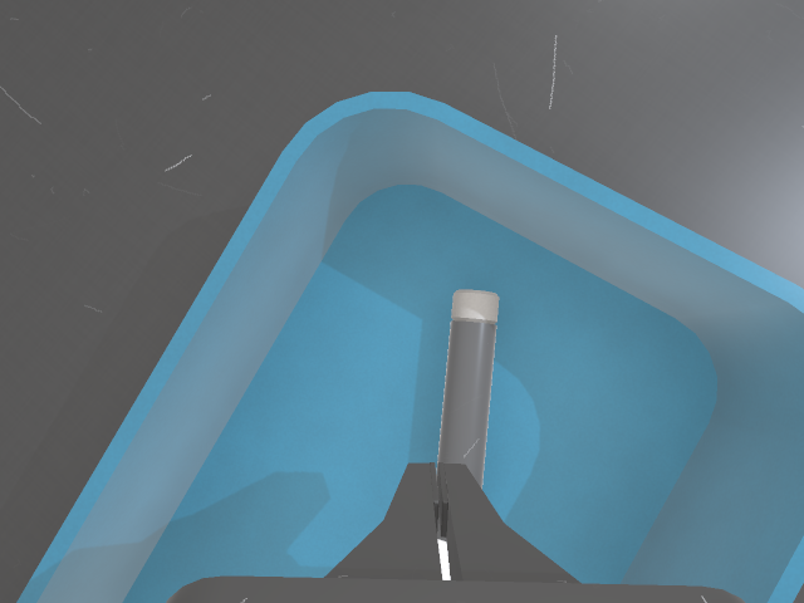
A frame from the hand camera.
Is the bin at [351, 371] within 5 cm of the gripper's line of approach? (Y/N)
Y
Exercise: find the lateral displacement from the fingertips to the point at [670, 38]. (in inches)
3 in to the right
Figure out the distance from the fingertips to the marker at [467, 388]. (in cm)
4 cm
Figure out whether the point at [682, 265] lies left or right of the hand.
right
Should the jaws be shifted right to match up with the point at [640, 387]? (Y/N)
Y
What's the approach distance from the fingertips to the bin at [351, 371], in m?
0.05 m
